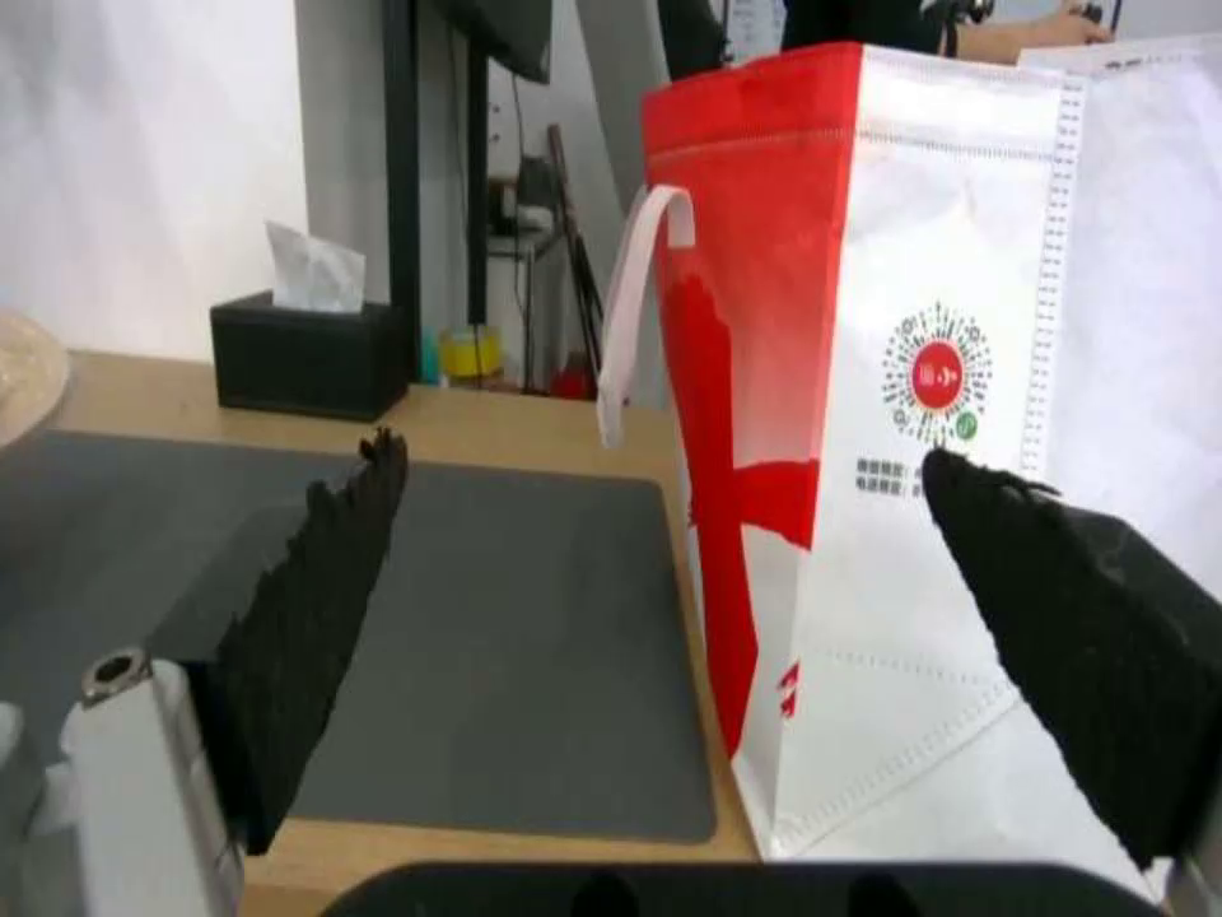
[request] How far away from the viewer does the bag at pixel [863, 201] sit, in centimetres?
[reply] I'd say 25.3 centimetres.
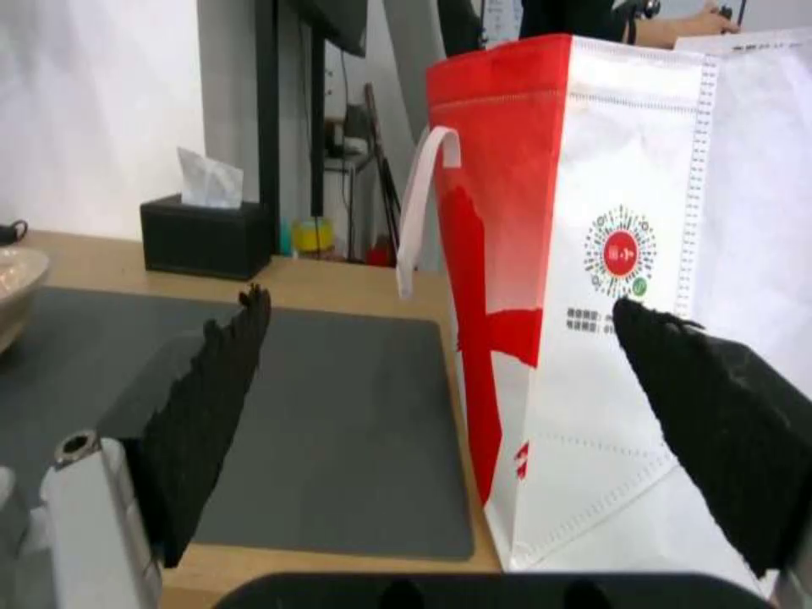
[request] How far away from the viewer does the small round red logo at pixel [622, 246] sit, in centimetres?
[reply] I'd say 26.1 centimetres.
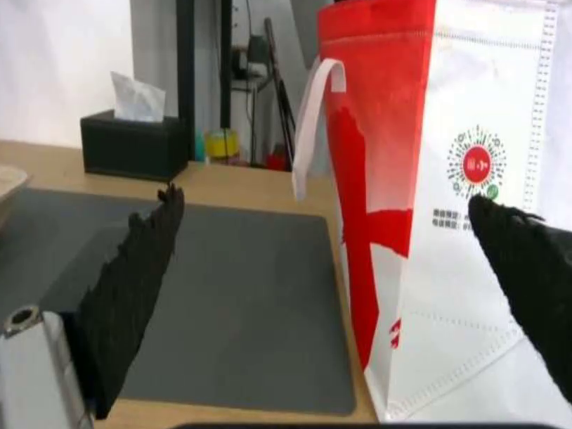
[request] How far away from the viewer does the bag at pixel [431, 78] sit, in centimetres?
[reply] I'd say 26.0 centimetres.
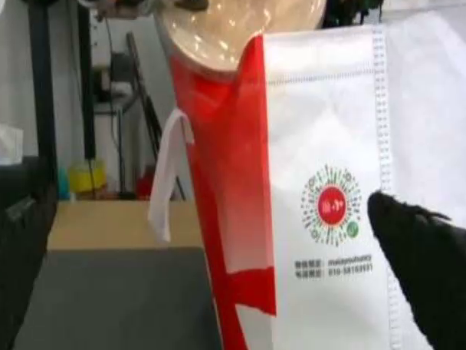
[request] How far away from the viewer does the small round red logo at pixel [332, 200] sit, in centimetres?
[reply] I'd say 28.4 centimetres.
